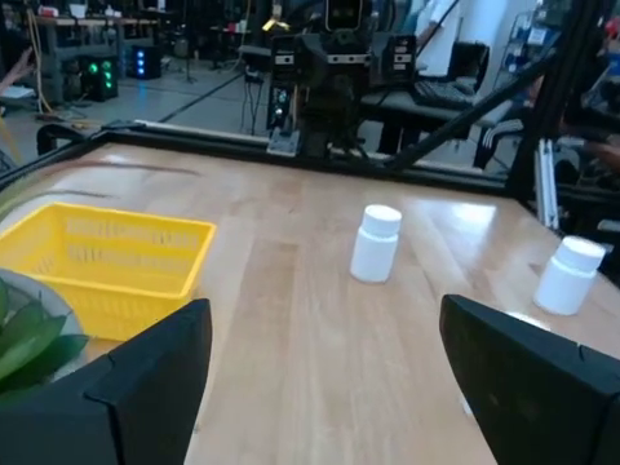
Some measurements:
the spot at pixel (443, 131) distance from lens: 28 in.
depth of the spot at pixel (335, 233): 20 in.
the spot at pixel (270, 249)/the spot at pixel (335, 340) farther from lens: The spot at pixel (270, 249).
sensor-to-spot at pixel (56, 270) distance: 14 in.
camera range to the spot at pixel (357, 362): 12 in.
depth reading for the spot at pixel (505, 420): 3 in.
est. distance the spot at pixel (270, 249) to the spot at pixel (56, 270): 8 in.
